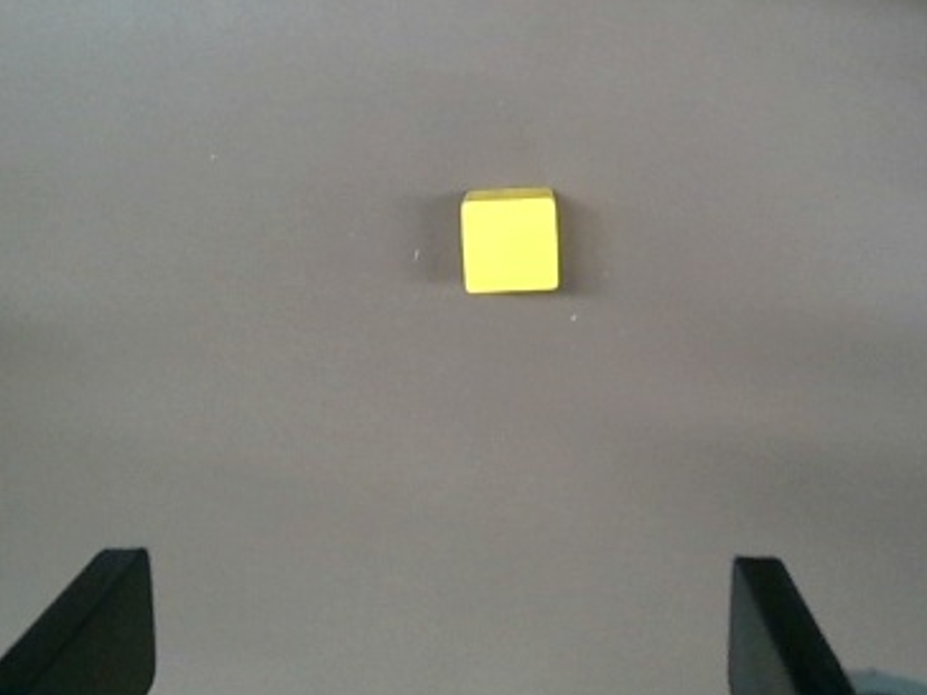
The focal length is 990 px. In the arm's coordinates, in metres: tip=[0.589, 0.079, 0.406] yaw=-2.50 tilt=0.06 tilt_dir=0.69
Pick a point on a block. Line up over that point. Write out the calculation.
Block: at (510, 243)
Going straight down, the gripper lands at: (530, 254)
Error right in the picture ≈ -0.010 m
Error up in the picture ≈ 0.006 m
Picture right, in the arm's axes = (cos(yaw), sin(yaw)) = (cos(-2.50), sin(-2.50)) = (-0.801, -0.598)
Picture up, in the arm's axes = (-sin(yaw), cos(yaw)) = (0.598, -0.801)
Move = error right * picture right + error up * picture up = -0.010 * (-0.801, -0.598) + 0.006 * (0.598, -0.801) = (0.012, 0.001) m
New position = tip + move = (0.589, 0.079) + (0.012, 0.001) = (0.601, 0.080) m
Distance to move = sqrt(0.012^2 + 0.001^2) = 0.012 m
Lined up before the move (within 0.02 m)? 0.012 < 0.02, so yes
